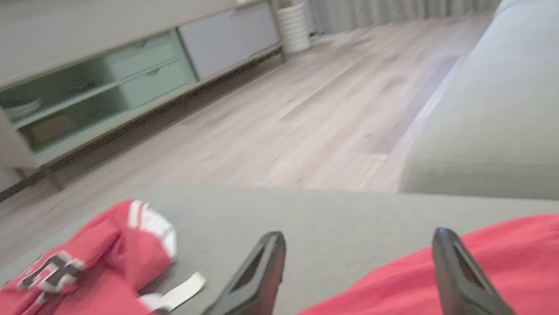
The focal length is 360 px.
Guess how far the cabinet at 116,86 is from the lens. (in m)
2.13 m
Compared with the spot at 399,172, is the spot at 549,296 farther from the camera? Answer yes or no.
No
what is distance between the spot at 81,177 and the spot at 399,172
(in m)
1.62 m
